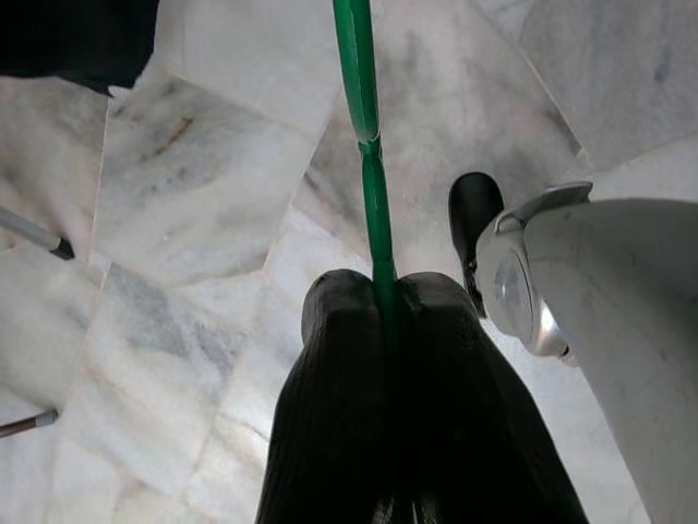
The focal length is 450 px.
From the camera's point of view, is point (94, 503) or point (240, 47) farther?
point (94, 503)

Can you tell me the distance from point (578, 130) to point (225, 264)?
1.654 feet

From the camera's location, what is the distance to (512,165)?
1.787 feet

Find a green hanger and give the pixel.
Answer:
(366,131)

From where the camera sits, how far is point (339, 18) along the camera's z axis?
77 millimetres

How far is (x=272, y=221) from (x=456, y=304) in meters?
0.565

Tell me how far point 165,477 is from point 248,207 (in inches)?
19.94

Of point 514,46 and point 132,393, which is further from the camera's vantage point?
point 132,393

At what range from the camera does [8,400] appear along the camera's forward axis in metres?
0.811

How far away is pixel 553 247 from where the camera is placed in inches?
7.90

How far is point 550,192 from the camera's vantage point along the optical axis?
268mm

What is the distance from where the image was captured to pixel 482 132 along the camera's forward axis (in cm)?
54.5

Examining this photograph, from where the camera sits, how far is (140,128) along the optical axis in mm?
644

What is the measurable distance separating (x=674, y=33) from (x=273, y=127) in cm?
48.5

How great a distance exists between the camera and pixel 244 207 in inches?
24.77

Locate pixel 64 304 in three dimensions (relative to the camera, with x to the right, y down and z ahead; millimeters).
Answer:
(-494, 72, 752)

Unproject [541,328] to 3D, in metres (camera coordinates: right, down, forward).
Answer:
(0.109, 0.038, 0.253)

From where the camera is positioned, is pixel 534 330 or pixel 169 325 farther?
pixel 169 325
